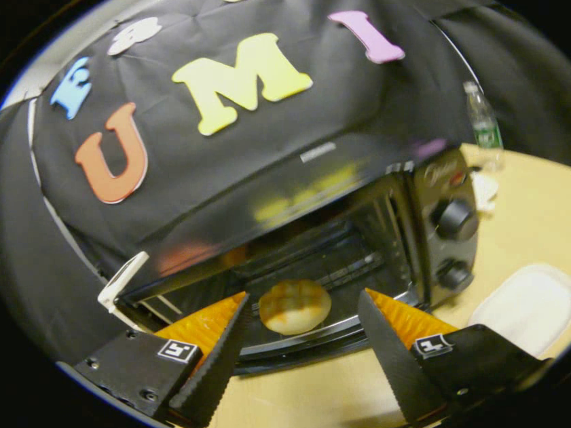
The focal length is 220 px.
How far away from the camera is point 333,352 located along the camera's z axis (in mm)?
190

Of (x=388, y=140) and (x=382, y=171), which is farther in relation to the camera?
(x=388, y=140)

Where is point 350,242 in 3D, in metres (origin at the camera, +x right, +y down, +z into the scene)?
(0.106, 0.054, 0.340)

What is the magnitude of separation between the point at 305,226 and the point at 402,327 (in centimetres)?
8.9

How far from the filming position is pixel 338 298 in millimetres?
258

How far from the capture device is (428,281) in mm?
167

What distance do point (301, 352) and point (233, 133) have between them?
1.838 feet

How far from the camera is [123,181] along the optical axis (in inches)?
19.87

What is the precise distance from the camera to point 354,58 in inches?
17.78

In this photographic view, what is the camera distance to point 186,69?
1.457 feet

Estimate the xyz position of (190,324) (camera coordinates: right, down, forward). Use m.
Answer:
(-0.051, 0.066, 0.091)

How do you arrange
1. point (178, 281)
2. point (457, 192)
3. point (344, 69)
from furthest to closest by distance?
point (344, 69), point (178, 281), point (457, 192)

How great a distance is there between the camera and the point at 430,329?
7.2cm

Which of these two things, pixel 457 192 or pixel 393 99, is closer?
pixel 457 192

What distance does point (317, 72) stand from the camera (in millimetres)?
484

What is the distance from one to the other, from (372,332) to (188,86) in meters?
0.702

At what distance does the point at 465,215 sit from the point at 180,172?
619mm

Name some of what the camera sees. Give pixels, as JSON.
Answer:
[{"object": "black electric oven", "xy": [341, 184]}, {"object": "white tray", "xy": [527, 306]}, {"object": "water bottle", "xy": [484, 124]}, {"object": "round golden bun", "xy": [295, 306]}]
